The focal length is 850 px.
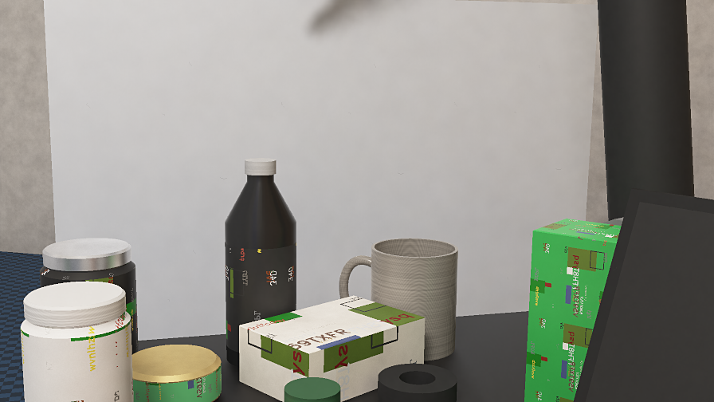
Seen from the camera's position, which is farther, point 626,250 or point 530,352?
point 530,352

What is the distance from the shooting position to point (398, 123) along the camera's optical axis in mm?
1250

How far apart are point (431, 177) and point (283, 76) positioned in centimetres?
27.2

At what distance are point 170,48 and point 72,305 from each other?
650 millimetres

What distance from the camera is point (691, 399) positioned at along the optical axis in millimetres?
504

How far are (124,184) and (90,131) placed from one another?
0.278 ft

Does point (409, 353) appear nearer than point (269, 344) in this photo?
No

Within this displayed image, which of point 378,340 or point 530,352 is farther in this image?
point 378,340

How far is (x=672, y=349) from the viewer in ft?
1.71

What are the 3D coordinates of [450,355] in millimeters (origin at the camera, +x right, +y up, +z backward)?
(95, -156, -856)

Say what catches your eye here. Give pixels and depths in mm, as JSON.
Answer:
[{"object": "box", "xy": [329, 346], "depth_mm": 718}, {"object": "jar", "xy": [76, 344], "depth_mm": 556}, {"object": "mug", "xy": [414, 285], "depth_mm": 825}]

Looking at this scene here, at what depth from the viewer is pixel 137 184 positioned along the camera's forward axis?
1163 mm

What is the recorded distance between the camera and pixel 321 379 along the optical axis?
0.46 m

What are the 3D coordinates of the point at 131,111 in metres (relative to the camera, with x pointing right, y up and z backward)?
(-0.306, 0.121, -1.145)

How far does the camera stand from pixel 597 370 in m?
0.55

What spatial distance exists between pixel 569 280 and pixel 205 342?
15.74 inches

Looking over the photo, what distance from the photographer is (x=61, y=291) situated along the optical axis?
59.0cm

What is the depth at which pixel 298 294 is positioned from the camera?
1.25m
